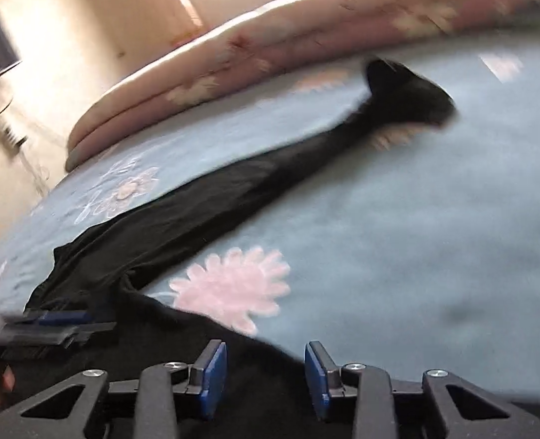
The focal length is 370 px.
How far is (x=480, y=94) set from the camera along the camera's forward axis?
437 mm

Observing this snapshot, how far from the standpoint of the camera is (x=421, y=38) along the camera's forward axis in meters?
0.745

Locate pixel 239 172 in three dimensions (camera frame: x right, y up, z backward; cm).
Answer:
(-4.4, 6.9, -53.1)

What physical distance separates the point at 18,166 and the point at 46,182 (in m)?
0.187

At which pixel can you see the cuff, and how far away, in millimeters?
(409, 91), 453 millimeters

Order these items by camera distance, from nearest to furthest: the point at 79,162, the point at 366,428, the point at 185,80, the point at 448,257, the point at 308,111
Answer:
the point at 366,428 < the point at 448,257 < the point at 308,111 < the point at 185,80 < the point at 79,162

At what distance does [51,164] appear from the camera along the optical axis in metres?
1.726

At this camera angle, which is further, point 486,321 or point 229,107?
point 229,107

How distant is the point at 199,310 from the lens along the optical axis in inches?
13.17

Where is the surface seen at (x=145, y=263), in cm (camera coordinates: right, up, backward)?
(-14.5, -4.9, -41.3)

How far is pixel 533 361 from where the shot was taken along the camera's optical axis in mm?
165

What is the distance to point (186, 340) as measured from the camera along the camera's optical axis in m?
0.300

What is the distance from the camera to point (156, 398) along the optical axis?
0.072 metres

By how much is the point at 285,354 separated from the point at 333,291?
0.067 meters

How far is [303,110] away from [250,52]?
41.5 centimetres

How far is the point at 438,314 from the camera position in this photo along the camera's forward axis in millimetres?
226

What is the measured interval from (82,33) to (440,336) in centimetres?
254.5

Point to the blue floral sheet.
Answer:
(454, 246)

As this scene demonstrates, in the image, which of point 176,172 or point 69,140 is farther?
point 69,140
